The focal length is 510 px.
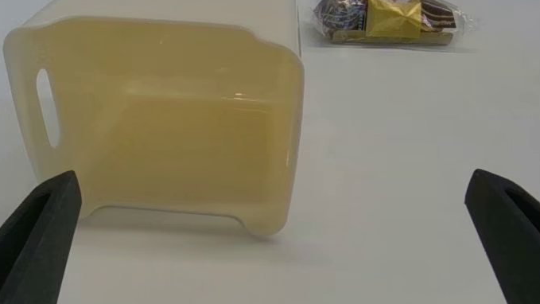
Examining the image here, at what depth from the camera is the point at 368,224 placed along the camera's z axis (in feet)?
0.84

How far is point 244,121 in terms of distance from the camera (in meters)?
0.22

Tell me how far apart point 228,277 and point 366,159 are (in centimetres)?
12.0

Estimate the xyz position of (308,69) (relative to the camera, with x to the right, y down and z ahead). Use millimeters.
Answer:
(27, -60, 390)

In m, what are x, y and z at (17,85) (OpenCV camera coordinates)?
(-0.105, -0.028, 0.212)

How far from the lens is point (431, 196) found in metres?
0.28

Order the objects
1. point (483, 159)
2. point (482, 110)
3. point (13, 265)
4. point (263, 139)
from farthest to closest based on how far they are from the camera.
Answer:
point (482, 110), point (483, 159), point (263, 139), point (13, 265)

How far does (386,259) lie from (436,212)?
4.6 cm

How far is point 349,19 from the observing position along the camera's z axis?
41.3 cm

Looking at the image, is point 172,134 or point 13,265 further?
point 172,134

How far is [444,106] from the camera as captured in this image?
35.6 centimetres

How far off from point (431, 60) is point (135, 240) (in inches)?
10.94

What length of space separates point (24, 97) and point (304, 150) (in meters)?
0.16

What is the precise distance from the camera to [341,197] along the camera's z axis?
0.27m

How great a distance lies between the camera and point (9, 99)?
33.5 cm

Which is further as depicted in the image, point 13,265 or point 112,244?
point 112,244

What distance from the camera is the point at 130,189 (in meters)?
0.25

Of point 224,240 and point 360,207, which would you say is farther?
point 360,207

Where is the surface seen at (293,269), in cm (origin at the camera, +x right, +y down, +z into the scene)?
(1.0, 5.4, 23.1)

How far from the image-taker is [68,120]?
23.1 cm

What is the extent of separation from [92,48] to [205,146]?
62 millimetres

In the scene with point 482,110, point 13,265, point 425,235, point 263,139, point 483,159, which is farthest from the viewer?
point 482,110

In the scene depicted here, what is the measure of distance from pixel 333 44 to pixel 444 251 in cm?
22.4
